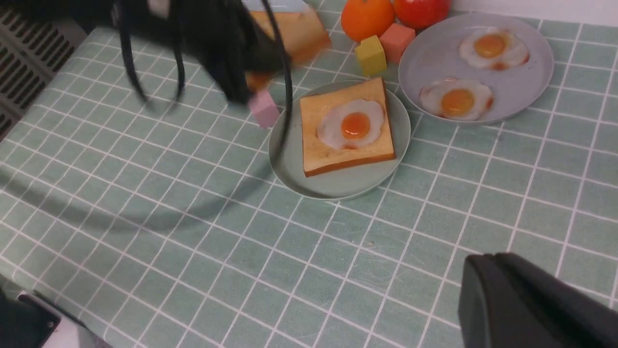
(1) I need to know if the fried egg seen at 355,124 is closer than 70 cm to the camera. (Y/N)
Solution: Y
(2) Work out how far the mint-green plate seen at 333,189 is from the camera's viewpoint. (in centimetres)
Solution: The mint-green plate seen at 333,189 sits about 55.9 cm away.
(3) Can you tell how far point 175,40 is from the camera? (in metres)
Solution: I'd say 0.361 m.
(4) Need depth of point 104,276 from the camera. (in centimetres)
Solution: Its depth is about 59.3 cm.
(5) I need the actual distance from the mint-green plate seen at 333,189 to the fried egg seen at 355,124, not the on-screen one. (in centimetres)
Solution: That's roughly 8.8 cm.
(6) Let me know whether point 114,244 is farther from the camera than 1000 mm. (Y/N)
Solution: N
